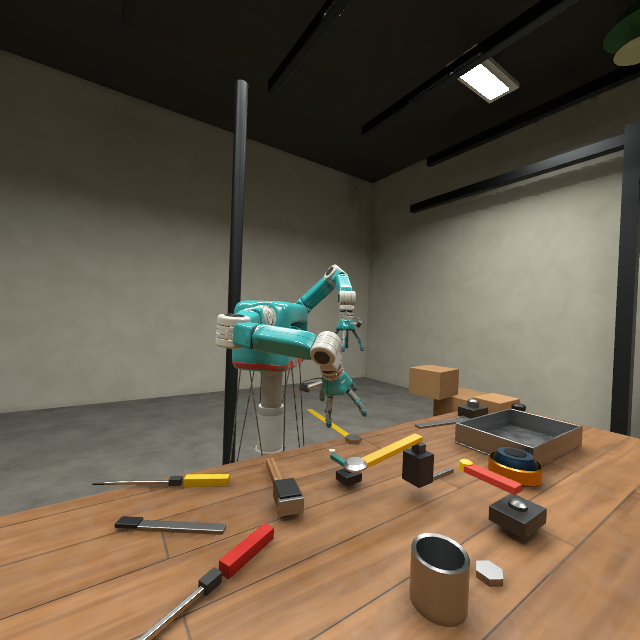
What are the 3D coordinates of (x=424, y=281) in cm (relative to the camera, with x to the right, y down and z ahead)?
(200.0, -73.7, 612.5)

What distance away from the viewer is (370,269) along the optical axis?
7376 millimetres

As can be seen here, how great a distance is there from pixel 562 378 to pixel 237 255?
4433mm

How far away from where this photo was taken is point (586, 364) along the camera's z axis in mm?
4048

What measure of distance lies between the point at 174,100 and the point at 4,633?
590.8 centimetres

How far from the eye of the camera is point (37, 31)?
3639 mm

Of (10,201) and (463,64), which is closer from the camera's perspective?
(463,64)

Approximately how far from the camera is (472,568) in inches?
24.89

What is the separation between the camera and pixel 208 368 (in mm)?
5432

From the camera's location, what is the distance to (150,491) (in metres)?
0.858

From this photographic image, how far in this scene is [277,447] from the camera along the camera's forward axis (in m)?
1.486

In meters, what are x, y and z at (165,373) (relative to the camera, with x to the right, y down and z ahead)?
(-2.443, 0.846, 5.060)

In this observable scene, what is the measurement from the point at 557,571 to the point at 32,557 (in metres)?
1.026

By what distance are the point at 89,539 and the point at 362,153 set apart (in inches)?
260.69

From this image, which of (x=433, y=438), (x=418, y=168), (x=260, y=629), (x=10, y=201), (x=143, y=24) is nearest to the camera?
(x=260, y=629)

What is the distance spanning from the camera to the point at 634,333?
3490 millimetres

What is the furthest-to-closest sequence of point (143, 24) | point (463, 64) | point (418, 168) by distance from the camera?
1. point (418, 168)
2. point (143, 24)
3. point (463, 64)

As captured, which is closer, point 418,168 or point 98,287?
point 98,287

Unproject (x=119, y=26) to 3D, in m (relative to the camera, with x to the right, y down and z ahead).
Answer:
(-2.214, -3.242, 3.535)

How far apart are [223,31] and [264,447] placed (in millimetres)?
4393

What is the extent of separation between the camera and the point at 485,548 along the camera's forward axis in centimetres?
69.0

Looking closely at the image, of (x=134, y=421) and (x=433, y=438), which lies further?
(x=134, y=421)

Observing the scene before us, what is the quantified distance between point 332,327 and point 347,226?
7.350ft
